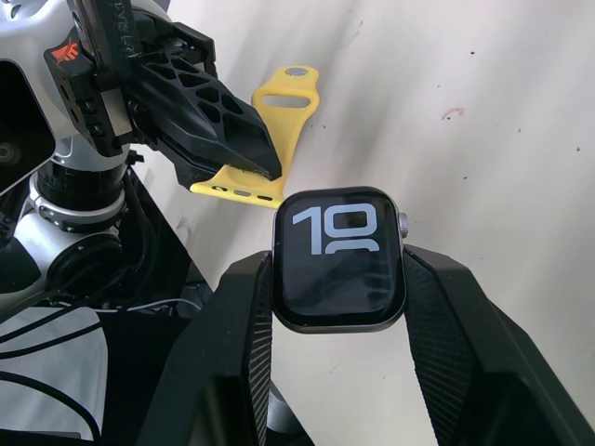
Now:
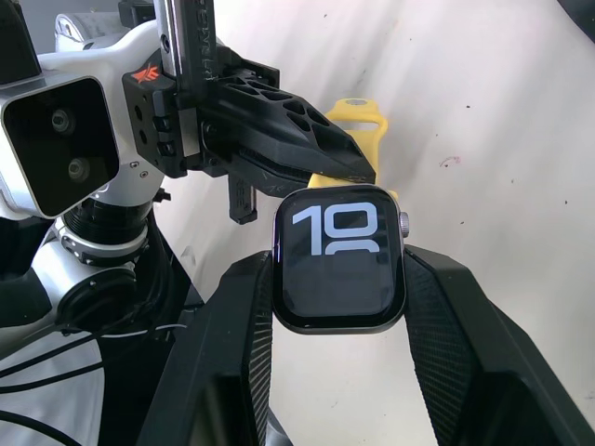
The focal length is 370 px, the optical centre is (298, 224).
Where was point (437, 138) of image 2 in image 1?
[439, 89]
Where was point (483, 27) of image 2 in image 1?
out of view
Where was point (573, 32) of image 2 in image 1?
out of view
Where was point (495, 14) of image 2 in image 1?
out of view
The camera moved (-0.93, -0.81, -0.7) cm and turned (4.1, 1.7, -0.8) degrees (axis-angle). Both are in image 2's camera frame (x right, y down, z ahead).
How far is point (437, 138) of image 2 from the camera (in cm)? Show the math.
In image 1: (439, 89)
Lens distortion: small
Without the rotation = (439, 89) rotated by (-4.1, -1.7, 0.8) degrees = (425, 121)
Disparity in y = 121 - 138 = -17 px
Pixels from centre = 121 - 224 = -103 px
Depth = (focal length * move down - pixels from centre * move ahead) / disparity = (370 * (-0.81) - (-103) * (-0.7)) / (-17) = (-299.7 - 72.1) / (-17) = -371.8 / (-17) = 21.9 cm
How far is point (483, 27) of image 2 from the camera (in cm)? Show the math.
In image 1: out of view, so can't triangulate
Depth by eye ≈ 20.3 cm
